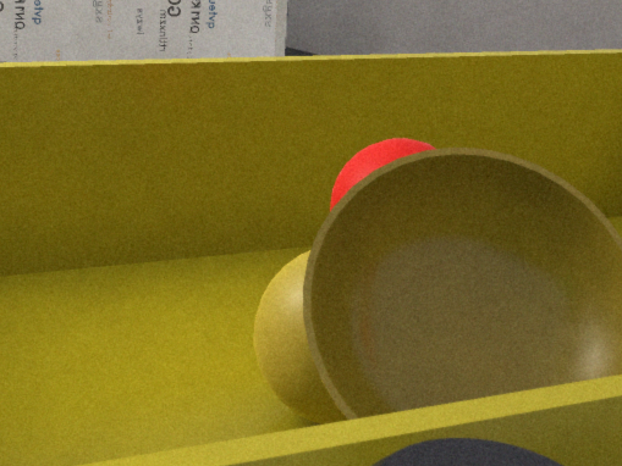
the bowl at (468,286) camera range: 48.8 cm
the point at (396,145) vs the point at (60,243) farther: the point at (60,243)
distance from camera to the point at (197,340): 58.9 cm
closer to viewer the point at (329,120) vs the point at (207,337): the point at (207,337)
